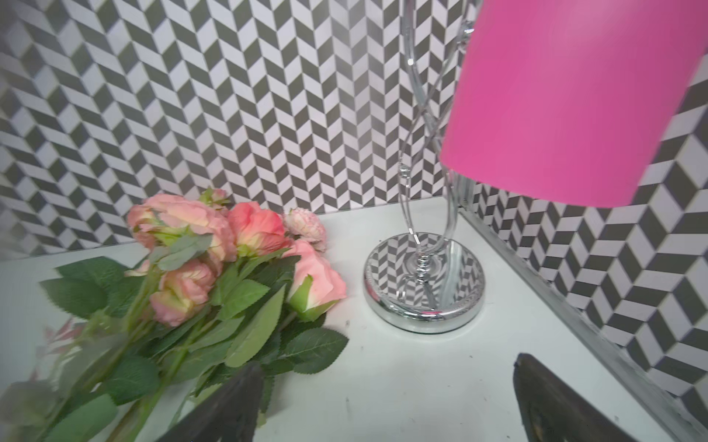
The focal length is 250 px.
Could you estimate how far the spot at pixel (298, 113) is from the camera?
Roughly 15.4 inches from the viewpoint.
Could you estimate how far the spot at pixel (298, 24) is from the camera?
Roughly 13.3 inches from the viewpoint.
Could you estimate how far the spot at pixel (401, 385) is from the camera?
Roughly 8.6 inches from the viewpoint.
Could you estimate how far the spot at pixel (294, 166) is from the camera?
Roughly 17.0 inches from the viewpoint.
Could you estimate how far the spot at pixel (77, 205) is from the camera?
Roughly 15.4 inches from the viewpoint.
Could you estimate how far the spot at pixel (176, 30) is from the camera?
Roughly 12.5 inches from the viewpoint.
